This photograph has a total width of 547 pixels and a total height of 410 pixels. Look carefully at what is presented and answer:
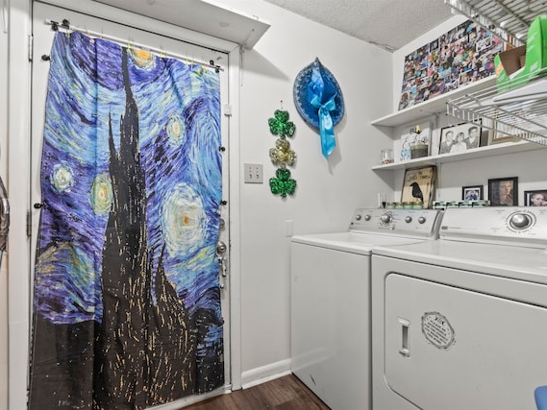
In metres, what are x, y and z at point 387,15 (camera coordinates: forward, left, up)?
(2.01, -0.82, 1.35)

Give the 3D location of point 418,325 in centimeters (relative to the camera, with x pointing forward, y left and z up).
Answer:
(114, -59, -49)

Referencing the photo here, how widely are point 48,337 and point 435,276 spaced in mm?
1720

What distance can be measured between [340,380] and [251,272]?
0.79 m

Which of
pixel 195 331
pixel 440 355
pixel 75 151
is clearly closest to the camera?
pixel 440 355

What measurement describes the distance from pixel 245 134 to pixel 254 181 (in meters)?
0.31

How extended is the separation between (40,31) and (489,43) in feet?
8.18

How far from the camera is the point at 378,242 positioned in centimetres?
166

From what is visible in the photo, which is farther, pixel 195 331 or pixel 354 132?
pixel 354 132

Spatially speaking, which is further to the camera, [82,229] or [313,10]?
[313,10]

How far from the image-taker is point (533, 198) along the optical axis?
5.24 feet

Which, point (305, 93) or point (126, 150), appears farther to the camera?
point (305, 93)

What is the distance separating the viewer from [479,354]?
0.95m

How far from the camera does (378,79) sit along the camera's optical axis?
2384mm

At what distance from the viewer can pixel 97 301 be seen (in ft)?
4.80

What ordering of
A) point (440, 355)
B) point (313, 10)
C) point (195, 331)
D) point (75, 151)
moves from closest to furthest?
1. point (440, 355)
2. point (75, 151)
3. point (195, 331)
4. point (313, 10)

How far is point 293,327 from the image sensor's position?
75.6 inches

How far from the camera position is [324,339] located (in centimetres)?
163

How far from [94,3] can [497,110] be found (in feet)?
6.04

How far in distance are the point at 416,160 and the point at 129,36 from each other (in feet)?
6.39

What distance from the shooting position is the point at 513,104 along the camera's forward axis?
679 millimetres

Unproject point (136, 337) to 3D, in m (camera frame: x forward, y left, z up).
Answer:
(1.55, 0.71, -0.70)

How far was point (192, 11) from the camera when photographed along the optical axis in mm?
1534
